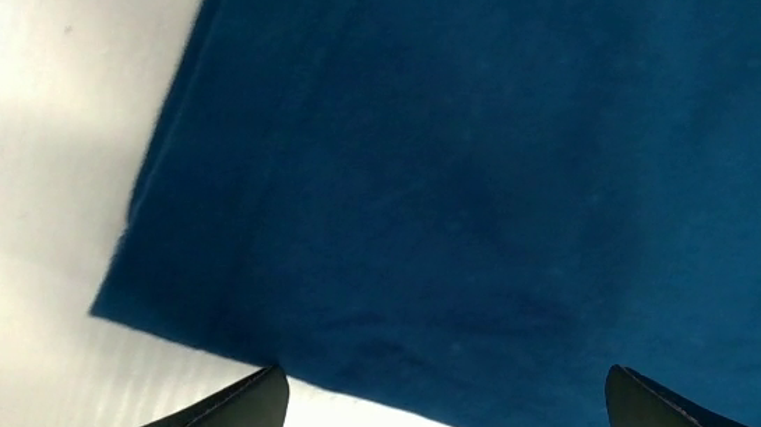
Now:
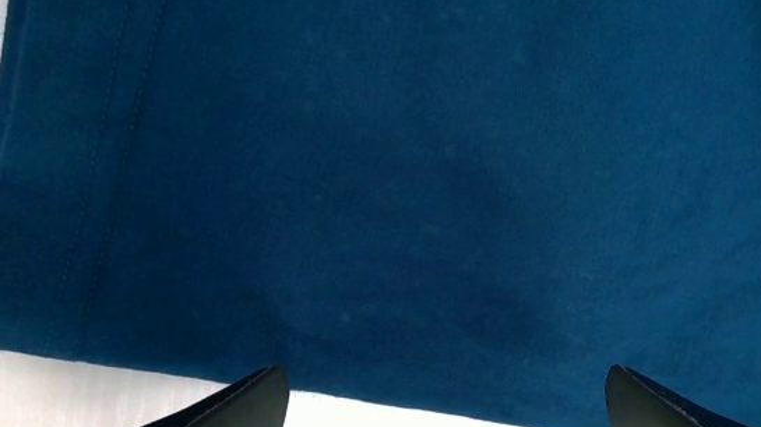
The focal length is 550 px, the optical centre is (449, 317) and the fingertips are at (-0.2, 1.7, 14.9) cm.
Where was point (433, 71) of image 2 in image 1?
[596, 119]
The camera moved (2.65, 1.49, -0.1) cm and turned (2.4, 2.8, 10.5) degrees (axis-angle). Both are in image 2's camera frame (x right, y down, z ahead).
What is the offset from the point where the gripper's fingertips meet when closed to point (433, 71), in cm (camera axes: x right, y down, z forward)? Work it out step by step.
Same point in image 1: (596, 119)
Lens distortion: small
With the camera's turn undone = (596, 119) rotated by (-2.4, -2.8, -10.5) degrees = (530, 126)
Parallax in x = 530 - 433 = 97 px
Pixels from centre = 530 - 449 = 81 px
Depth = (focal length * move right - pixels from centre * move ahead) / parallax = (550 * 2.65 - 81 * (-0.1)) / 97 = (1457.5 - (-8.1)) / 97 = 1465.6 / 97 = 15.1 cm
Right of the camera = (x - centre x) * depth / focal length = (433 - 449) * 15.1 / 550 = -0.4 cm
Down from the camera = (y - centre y) * depth / focal length = (71 - 317) * 15.1 / 550 = -6.8 cm
From the fingertips = (right, down, depth) - fingertips = (-0.4, -6.8, 15.1) - (-0.2, 1.7, 14.9) = (-0.2, -8.5, 0.2) cm
Between the fingers? no
